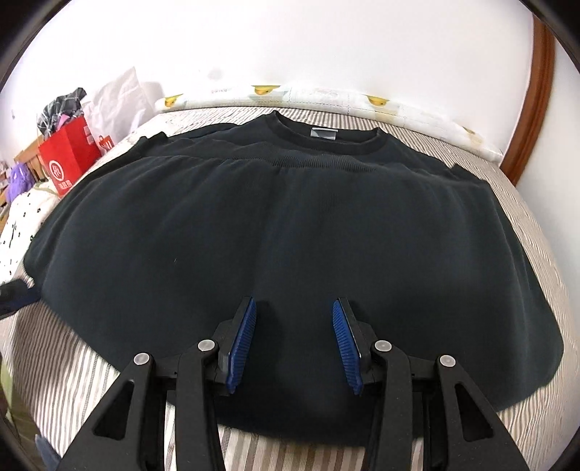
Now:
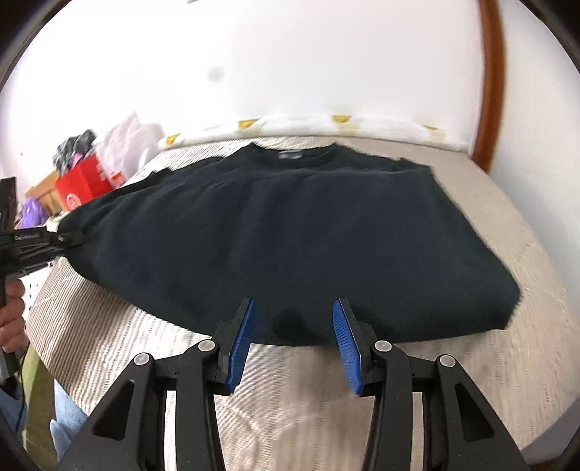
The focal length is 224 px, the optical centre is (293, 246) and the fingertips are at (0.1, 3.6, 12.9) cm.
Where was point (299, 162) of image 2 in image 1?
[338, 146]
